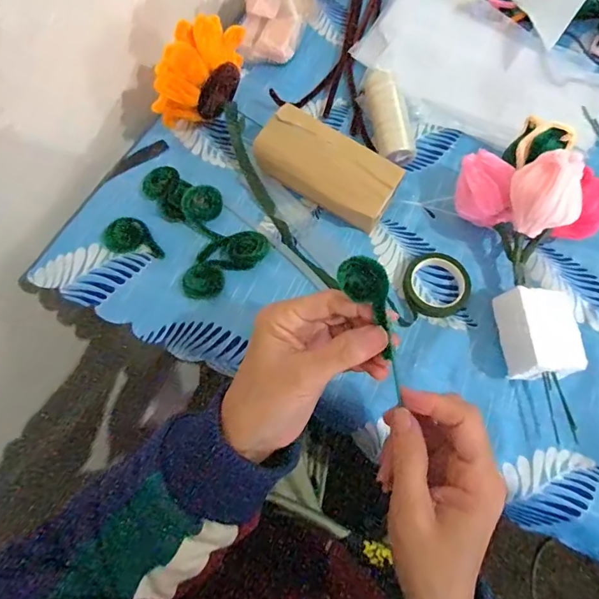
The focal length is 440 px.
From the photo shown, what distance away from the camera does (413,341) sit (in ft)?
1.207

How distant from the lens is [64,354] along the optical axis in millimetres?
569

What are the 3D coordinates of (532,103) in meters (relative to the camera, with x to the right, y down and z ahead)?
(0.266, -0.223, 0.450)

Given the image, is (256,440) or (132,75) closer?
(256,440)

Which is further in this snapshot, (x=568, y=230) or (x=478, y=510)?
(x=568, y=230)

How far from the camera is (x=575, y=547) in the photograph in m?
0.338

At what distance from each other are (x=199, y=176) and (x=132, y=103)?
12.7 centimetres

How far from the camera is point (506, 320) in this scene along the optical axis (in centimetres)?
34.3

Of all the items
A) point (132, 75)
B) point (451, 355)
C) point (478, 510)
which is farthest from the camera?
point (132, 75)

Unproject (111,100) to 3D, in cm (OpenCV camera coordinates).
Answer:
(-19.1, -20.7, 44.5)

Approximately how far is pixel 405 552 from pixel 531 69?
50.4 centimetres

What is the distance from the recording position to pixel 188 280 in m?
0.393

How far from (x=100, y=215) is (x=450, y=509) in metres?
0.379

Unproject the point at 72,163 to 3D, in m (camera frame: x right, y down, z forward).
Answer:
(-0.224, -0.139, 0.444)

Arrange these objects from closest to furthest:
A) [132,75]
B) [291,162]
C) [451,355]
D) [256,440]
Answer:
1. [256,440]
2. [451,355]
3. [291,162]
4. [132,75]

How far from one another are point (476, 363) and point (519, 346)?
41 millimetres

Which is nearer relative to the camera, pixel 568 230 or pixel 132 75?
pixel 568 230

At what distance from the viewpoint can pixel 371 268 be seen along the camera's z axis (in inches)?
9.20

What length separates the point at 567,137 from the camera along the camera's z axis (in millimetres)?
367

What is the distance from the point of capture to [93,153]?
45.9cm

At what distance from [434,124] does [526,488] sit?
0.355 metres

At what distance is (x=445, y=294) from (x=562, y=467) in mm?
157

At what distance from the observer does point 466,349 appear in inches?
14.32
